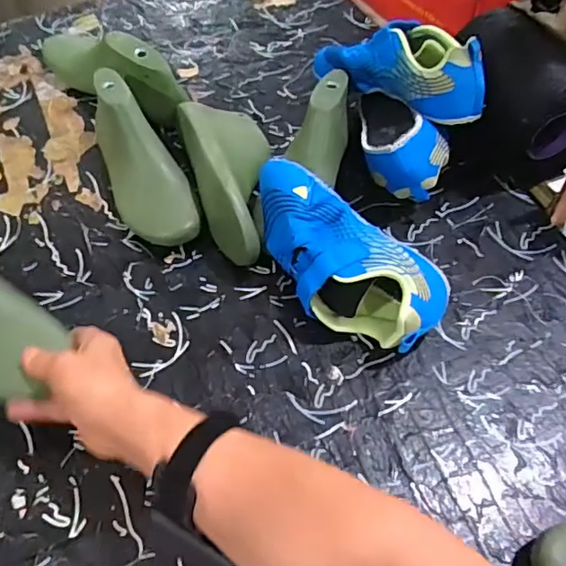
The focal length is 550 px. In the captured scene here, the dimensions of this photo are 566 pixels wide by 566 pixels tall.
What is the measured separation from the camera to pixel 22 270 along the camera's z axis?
1.868ft

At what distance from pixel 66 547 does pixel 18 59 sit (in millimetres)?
648

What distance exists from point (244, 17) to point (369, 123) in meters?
0.339

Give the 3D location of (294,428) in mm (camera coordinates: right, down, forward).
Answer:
(10, 126, 474)

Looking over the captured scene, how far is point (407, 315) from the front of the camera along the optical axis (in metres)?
0.464

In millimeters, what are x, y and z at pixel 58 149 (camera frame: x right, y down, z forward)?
(-273, -162, 666)

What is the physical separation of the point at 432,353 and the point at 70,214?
41.5 centimetres

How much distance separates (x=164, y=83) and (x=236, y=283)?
0.888ft

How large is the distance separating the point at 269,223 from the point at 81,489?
0.944ft

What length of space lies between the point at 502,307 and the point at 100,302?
402 mm

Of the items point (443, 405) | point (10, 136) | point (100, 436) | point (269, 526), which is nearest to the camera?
point (269, 526)

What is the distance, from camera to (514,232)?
1.958ft

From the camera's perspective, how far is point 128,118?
580 millimetres

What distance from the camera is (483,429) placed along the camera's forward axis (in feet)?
1.546

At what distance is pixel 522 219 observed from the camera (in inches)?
23.85

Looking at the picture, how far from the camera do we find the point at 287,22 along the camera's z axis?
0.812m

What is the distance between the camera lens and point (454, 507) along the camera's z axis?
43.6 cm

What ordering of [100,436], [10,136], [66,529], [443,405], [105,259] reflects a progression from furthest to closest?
1. [10,136]
2. [105,259]
3. [443,405]
4. [66,529]
5. [100,436]

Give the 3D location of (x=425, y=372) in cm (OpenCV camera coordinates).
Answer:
(13.1, 8.2, 50.2)

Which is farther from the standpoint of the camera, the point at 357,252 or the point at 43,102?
the point at 43,102

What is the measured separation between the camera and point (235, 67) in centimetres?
75.7

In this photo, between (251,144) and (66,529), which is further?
(251,144)

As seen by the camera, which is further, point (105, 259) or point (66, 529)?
point (105, 259)
